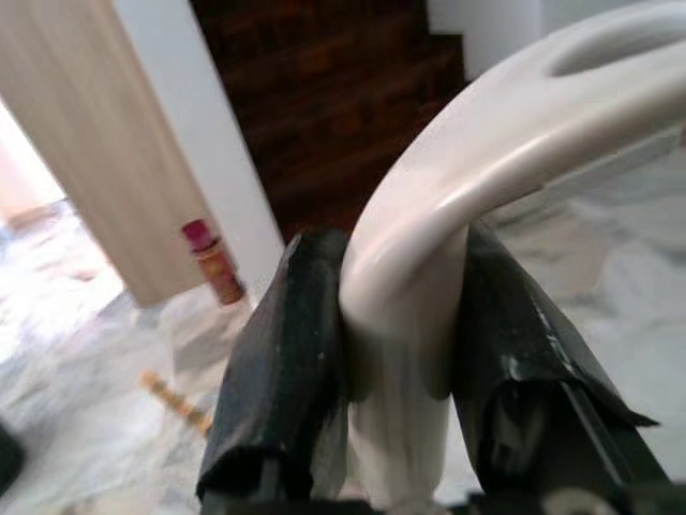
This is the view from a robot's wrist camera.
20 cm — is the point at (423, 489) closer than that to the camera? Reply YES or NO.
YES
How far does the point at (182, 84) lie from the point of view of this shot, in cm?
around 93.4 cm
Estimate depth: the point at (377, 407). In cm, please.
around 7.7 cm
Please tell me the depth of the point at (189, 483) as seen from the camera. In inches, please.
around 37.0 in
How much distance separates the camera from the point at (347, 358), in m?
around 0.070 m
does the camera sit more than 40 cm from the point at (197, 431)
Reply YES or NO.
YES
